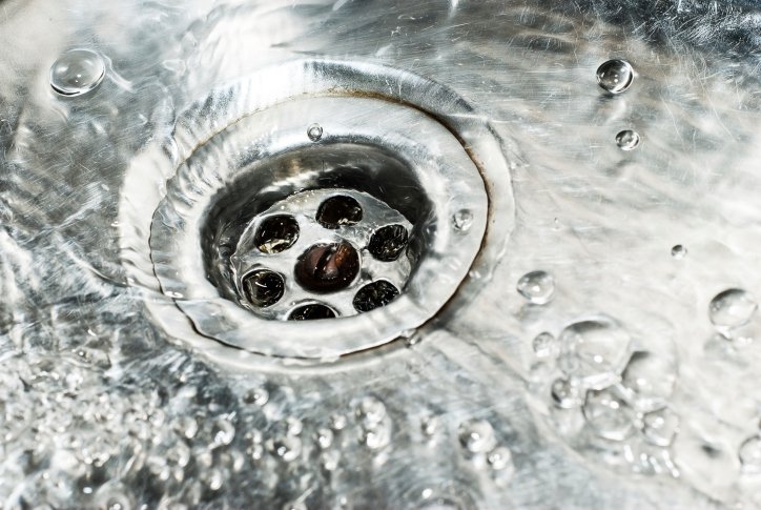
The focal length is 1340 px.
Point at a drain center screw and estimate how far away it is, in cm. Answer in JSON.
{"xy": [328, 267], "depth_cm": 28.7}
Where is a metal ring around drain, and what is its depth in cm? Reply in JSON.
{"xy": [344, 144], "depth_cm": 29.8}
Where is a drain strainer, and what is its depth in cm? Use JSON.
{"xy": [314, 218], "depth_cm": 29.9}
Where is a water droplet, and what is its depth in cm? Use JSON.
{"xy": [594, 350], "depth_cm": 25.7}
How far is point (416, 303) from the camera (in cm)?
26.8
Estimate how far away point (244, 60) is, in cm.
31.0
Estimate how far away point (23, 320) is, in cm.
27.1
